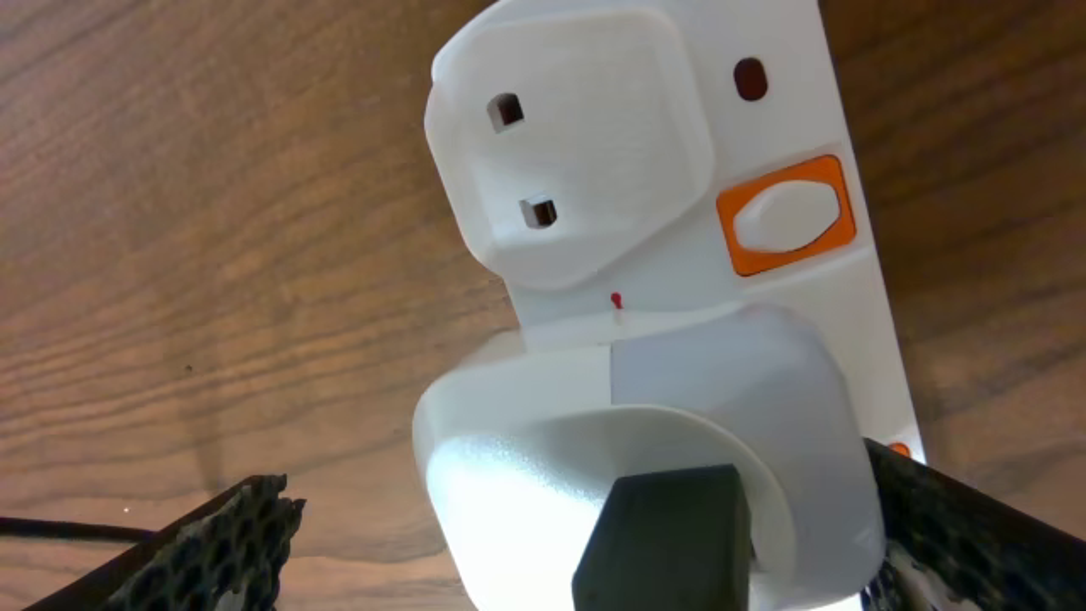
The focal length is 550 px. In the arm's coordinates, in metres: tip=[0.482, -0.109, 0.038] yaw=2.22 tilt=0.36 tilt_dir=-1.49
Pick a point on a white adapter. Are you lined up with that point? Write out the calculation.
White adapter: at (638, 133)
Going straight down, the gripper lands at: (536, 505)
Error right in the image ≈ 0.012 m
Error up in the image ≈ 0.062 m
Image right, in the arm's axes = (cos(yaw), sin(yaw)) = (cos(2.22), sin(2.22)) = (-0.605, 0.797)
Image up, in the arm's axes = (-sin(yaw), cos(yaw)) = (-0.797, -0.605)
Move = error right * image right + error up * image up = 0.012 * (-0.605, 0.797) + 0.062 * (-0.797, -0.605) = (-0.057, -0.028) m
New position = tip + move = (0.482, -0.109) + (-0.057, -0.028) = (0.425, -0.137) m
Length of the move = sqrt((-0.057)^2 + (-0.028)^2) = 0.064 m
Lined up (within 0.02 m)? 0.064 >= 0.02, so no
